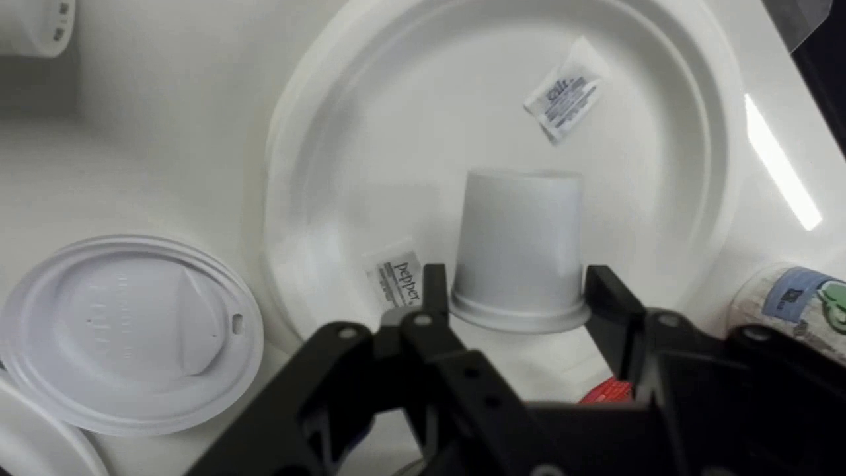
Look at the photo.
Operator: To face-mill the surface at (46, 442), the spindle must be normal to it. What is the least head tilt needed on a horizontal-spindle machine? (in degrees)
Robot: 87 degrees
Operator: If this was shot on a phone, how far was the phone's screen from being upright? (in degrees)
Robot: 63 degrees
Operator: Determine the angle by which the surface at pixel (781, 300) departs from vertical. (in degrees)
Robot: 3 degrees
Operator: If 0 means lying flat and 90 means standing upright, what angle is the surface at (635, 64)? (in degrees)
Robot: 20 degrees
